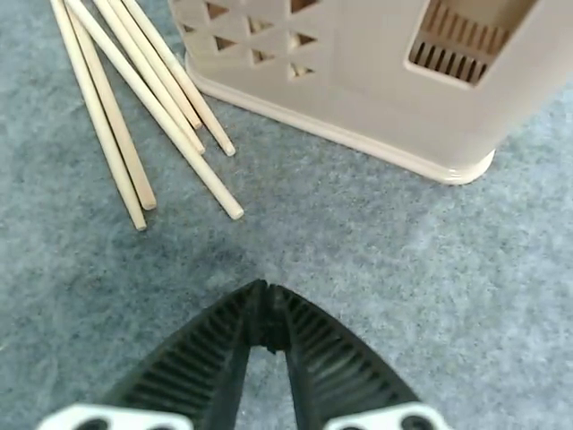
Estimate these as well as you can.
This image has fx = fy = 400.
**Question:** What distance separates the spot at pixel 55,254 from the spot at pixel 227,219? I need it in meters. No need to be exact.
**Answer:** 0.07 m

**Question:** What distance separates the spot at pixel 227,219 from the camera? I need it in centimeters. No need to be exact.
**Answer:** 16 cm

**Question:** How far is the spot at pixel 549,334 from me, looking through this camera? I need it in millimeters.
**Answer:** 153 mm

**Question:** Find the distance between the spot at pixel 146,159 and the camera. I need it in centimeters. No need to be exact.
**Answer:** 17 cm

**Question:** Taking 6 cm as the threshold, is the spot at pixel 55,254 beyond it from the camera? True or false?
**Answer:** true

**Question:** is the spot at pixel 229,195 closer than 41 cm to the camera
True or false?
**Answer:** true

